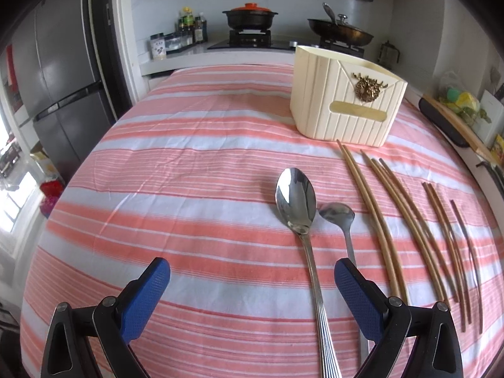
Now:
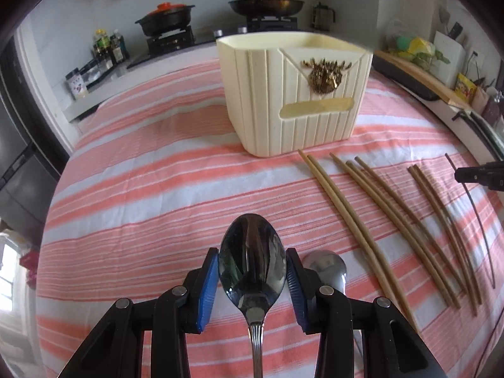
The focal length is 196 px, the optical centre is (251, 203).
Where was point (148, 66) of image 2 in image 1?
[228, 52]
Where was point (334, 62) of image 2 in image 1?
[375, 80]
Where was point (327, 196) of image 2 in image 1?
[351, 173]
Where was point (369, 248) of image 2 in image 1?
[376, 218]
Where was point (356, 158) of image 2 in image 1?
[380, 159]
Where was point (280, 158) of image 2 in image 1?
[322, 142]
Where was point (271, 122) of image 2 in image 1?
[322, 110]
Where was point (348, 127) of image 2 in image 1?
[379, 136]
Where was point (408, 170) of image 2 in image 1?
[422, 184]
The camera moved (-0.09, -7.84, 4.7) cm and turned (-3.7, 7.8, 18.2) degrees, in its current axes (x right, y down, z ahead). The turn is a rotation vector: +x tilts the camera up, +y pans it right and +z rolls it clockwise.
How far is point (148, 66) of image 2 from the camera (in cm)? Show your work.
Match in image 1: (228, 52)
Lens distortion: too large to triangulate
Depth ≈ 40.4 cm
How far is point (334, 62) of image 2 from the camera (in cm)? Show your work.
Match in image 1: (375, 80)
Lens distortion: too large to triangulate
Depth ≈ 13.8 cm
